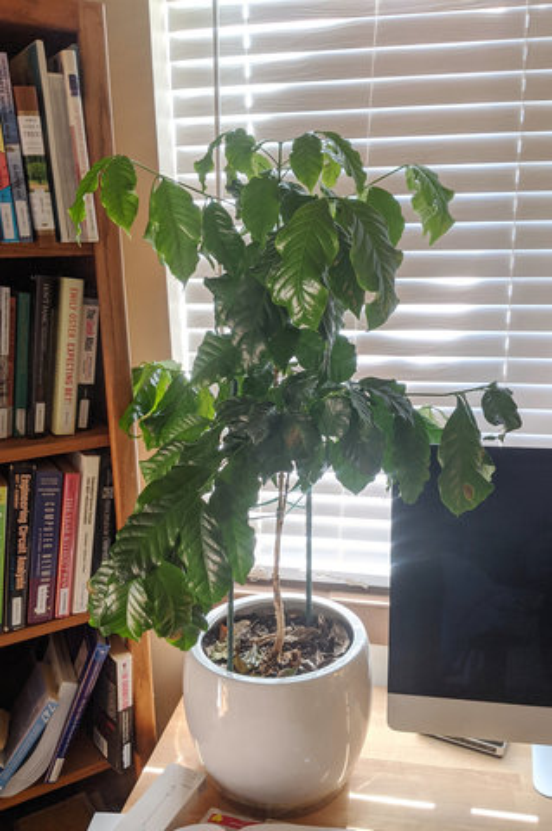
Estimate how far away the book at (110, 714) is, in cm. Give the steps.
Edges: (117, 639), (117, 771)
Actual span ≈ 22.1 cm
Apparent span = 771 − 639 = 132 px
Focal length ≈ 700 px
Distance = focal length × actual span ÷ apparent span = 700 × 22.1 ÷ 132 = 117.2 cm
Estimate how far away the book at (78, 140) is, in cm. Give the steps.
Edges: (65, 49), (86, 242)
Actual span ≈ 27.3 cm
Apparent span = √((86 − 65)² + (242 − 49)²) = 194 px
Distance = focal length × actual span ÷ apparent span = 700 × 27.3 ÷ 194 = 98.5 cm
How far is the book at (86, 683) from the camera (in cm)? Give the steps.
Edges: (102, 636), (45, 780)
Actual span ≈ 25.4 cm
Apparent span = √((102 − 45)² + (780 − 636)²) = 155 px
Distance = focal length × actual span ÷ apparent span = 700 × 25.4 ÷ 155 = 114.7 cm
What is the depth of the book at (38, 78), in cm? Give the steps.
Edges: (19, 53), (74, 239)
Actual span ≈ 27.2 cm
Apparent span = √((74 − 19)² + (239 − 53)²) = 194 px
Distance = focal length × actual span ÷ apparent span = 700 × 27.2 ÷ 194 = 98.1 cm
